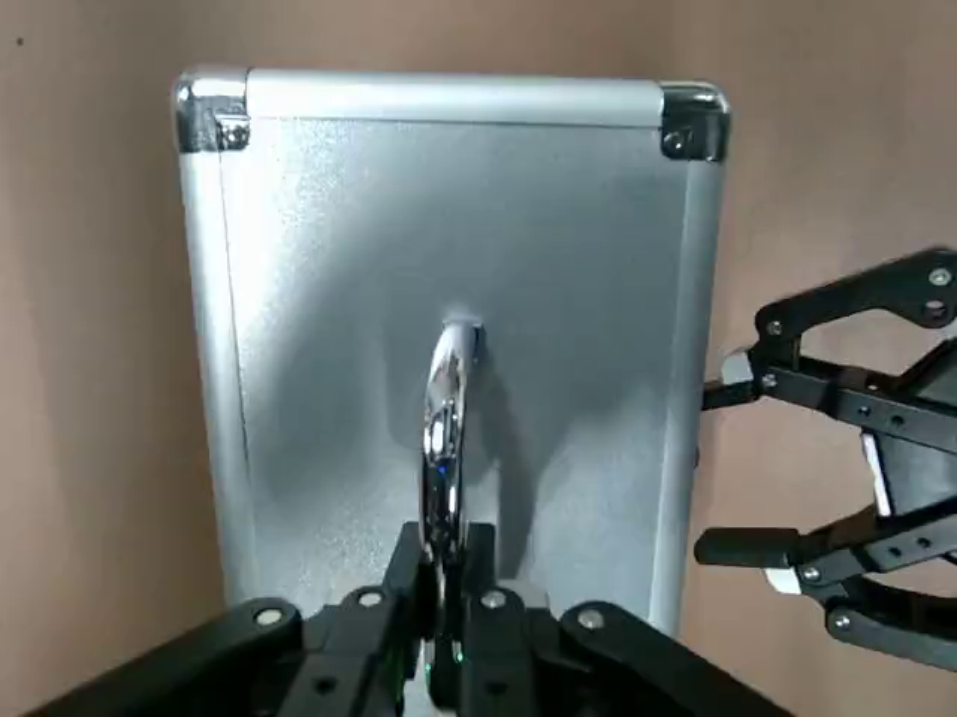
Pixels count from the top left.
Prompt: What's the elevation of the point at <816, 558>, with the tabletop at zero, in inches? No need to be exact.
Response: 6 inches.

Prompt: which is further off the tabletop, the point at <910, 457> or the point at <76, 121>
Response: The point at <910, 457>.

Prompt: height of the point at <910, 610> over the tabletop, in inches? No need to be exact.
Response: 6 inches.

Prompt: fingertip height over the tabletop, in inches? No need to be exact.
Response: 7 inches.

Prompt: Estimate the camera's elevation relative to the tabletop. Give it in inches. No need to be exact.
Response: 13 inches.

